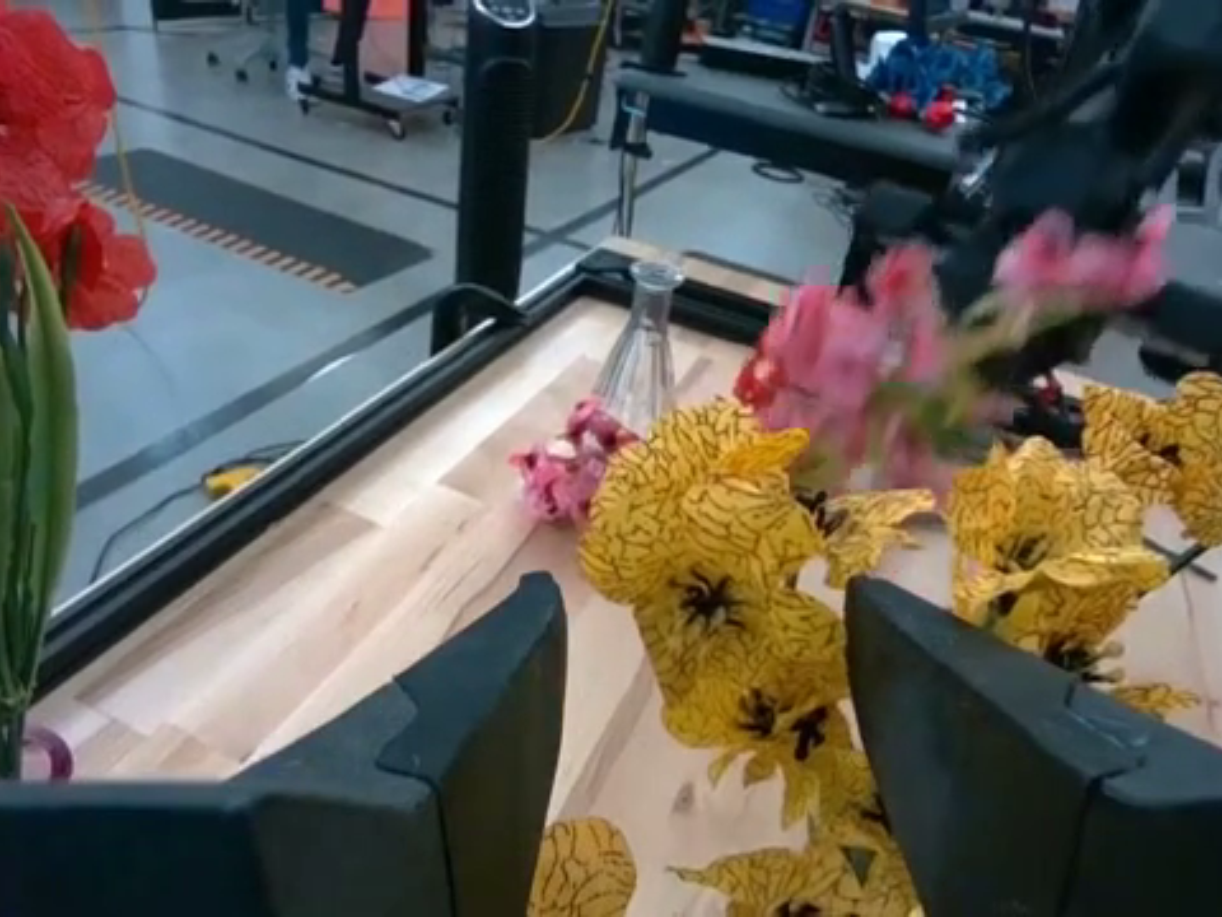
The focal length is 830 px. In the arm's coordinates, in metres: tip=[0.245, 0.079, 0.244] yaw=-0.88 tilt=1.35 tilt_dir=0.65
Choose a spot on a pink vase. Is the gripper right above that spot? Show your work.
Pink vase: pixel (47, 752)
Spot straight below the gripper: below the image
Offset right in the image ~ -0.156 m
Offset up in the image ~ 0.069 m
Image right, in the arm's axes = (cos(yaw), sin(yaw)) = (cos(-0.88), sin(-0.88)) = (0.637, -0.771)
Image up, in the arm's axes = (-sin(yaw), cos(yaw)) = (0.771, 0.637)
Move = offset right * image right + offset up * image up = -0.156 * (0.637, -0.771) + 0.069 * (0.771, 0.637) = (-0.046, 0.164) m
Target = tip + move = (0.245, 0.079) + (-0.046, 0.164) = (0.199, 0.243) m
Distance to move = sqrt((-0.046)**2 + 0.164**2) = 0.170 m
Lined up (within 0.02 m)? 0.170 >= 0.02, so no
